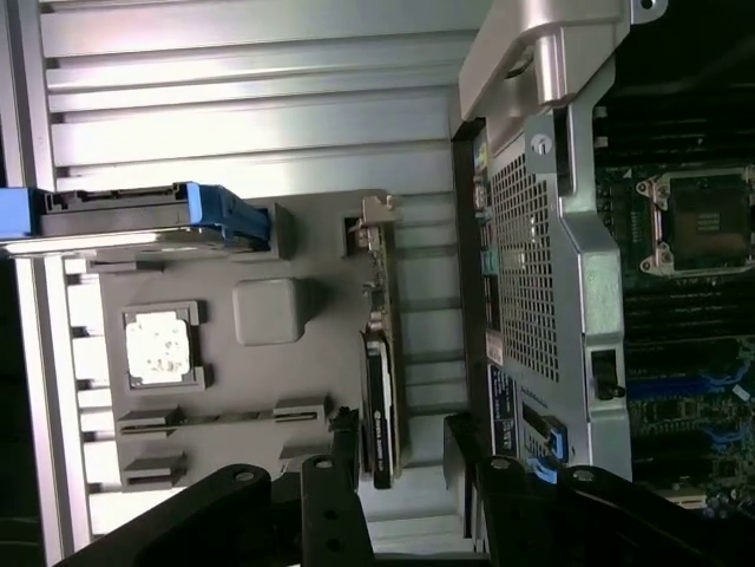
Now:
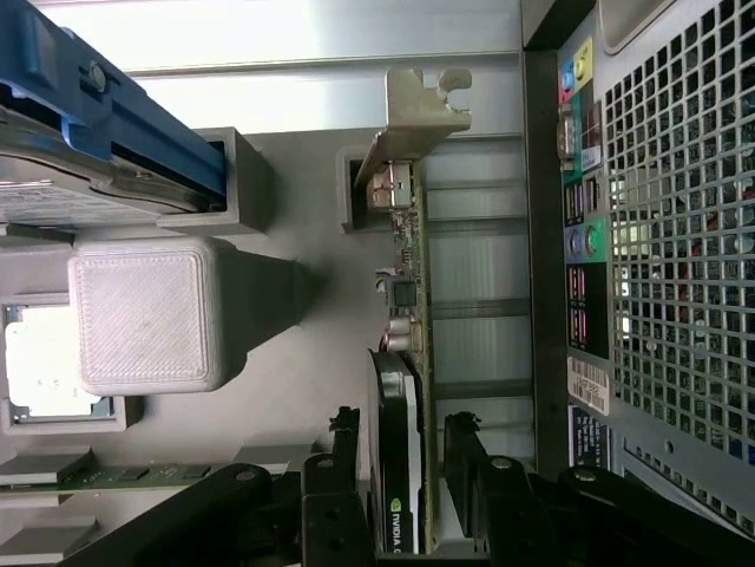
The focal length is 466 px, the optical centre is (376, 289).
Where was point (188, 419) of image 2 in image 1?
[242, 383]
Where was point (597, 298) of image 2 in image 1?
[495, 296]
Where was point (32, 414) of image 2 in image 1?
[143, 382]
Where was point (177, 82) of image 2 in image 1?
[228, 161]
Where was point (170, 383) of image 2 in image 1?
[277, 338]
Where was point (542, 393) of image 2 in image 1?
[470, 357]
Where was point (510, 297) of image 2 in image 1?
[448, 296]
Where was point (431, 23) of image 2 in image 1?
[393, 120]
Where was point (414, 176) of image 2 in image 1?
[381, 234]
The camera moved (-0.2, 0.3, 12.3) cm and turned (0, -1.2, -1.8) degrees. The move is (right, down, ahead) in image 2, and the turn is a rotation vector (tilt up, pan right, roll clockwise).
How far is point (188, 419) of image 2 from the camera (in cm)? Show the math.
In image 1: (242, 383)
Lens distortion: small
Without the rotation = (242, 383) rotated by (0, 1.2, 1.8) degrees = (250, 378)
Shift in x = 250 - 188 = 62 px
Pixels from centre = 250 - 376 = -126 px
Depth = (focal length × move right - pixels from centre × move ahead) / shift = (466 × (-0.2) - (-126) × 12.3) / 62 = (-93.2 - (-1549.8)) / 62 = 1456.6 / 62 = 23.5 cm
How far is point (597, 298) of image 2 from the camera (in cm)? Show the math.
In image 1: (495, 296)
Lens distortion: small
Without the rotation = (495, 296) rotated by (0, 1.2, 1.8) degrees = (505, 300)
Shift in x = 505 - 597 = -92 px
Pixels from centre = 505 - 376 = 129 px
Depth = (focal length × move right - pixels from centre × move ahead) / shift = (466 × (-0.2) - 129 × 12.3) / (-92) = (-93.2 - 1586.7) / (-92) = -1679.9 / (-92) = 18.3 cm
